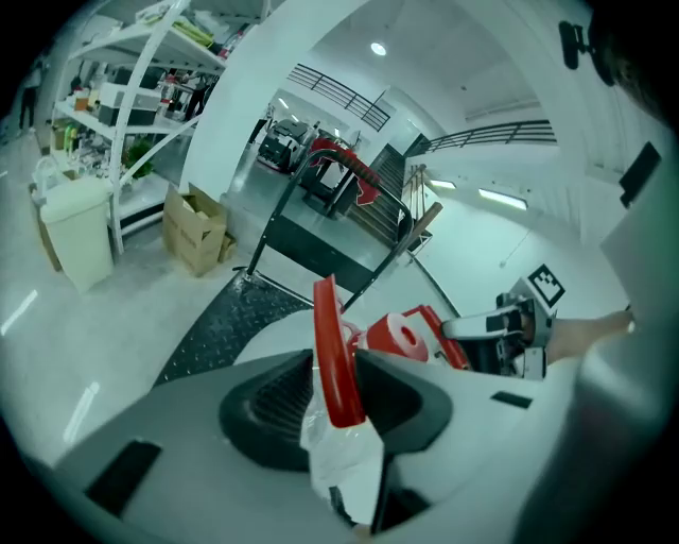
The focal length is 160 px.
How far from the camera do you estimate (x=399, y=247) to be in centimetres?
63.6

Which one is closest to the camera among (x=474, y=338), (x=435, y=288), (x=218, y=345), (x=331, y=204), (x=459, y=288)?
(x=474, y=338)

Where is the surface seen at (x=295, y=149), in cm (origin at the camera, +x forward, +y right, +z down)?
(239.9, -75.5, -222.2)

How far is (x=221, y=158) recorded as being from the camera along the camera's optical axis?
26.67 inches

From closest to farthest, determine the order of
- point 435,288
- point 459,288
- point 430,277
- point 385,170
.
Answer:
1. point 459,288
2. point 435,288
3. point 430,277
4. point 385,170

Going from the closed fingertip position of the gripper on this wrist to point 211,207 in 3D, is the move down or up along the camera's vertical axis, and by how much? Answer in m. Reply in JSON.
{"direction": "up", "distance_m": 0.386}

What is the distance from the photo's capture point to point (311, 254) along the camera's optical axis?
64.0 cm

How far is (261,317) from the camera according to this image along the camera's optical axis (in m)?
0.618

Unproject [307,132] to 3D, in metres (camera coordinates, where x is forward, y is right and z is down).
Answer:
(2.551, -0.607, -2.810)

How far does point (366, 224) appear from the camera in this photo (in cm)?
289.5

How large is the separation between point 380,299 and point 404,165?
603.4cm

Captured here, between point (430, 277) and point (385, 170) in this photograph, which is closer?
point (430, 277)

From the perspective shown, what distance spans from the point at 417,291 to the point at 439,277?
1.735m

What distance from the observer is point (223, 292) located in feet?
1.910

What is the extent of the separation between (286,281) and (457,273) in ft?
11.140

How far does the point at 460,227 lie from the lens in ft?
10.563

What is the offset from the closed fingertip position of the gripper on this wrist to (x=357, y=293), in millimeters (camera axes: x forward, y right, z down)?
(623, 82, 43)

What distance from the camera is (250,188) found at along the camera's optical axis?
1448 millimetres

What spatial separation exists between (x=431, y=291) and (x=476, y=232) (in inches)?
72.94

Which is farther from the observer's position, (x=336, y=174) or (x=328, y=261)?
(x=336, y=174)

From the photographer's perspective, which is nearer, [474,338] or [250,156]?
[474,338]

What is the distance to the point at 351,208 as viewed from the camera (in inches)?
111.10

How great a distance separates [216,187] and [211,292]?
2.152 feet

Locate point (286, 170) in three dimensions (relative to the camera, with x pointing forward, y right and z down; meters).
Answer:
(2.642, -0.955, -1.937)

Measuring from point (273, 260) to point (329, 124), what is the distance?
286.22 inches

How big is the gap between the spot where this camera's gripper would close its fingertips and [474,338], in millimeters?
163

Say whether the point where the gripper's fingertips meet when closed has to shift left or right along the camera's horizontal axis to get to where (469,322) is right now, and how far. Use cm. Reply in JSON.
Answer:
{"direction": "right", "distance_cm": 15.2}
